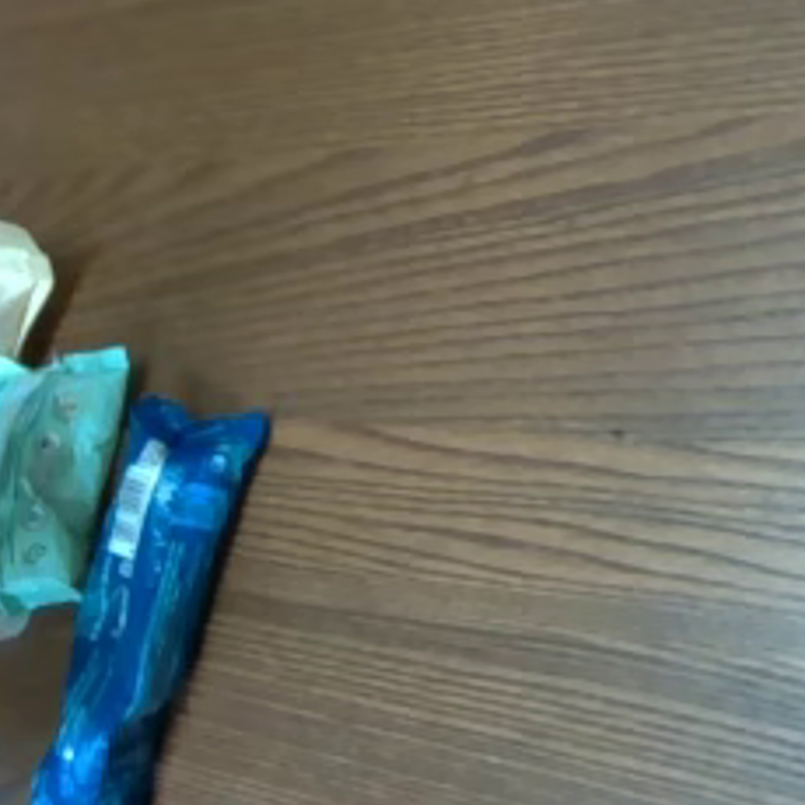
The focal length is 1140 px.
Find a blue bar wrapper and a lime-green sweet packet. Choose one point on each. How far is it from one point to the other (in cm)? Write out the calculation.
Blue bar wrapper: at (190, 456), depth ≈ 46.7 cm
Lime-green sweet packet: at (36, 439), depth ≈ 49.3 cm
Offset in the image plane ≈ 7.5 cm
Depth offset = 49.3 − 46.7 = 2.6 cm
Straight-line distance = √(offset in the image plane² + depth offset²) = √(7.5² + 2.6²) = 7.9 cm
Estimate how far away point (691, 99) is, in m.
0.427
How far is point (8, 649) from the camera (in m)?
0.528
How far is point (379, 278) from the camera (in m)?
0.476
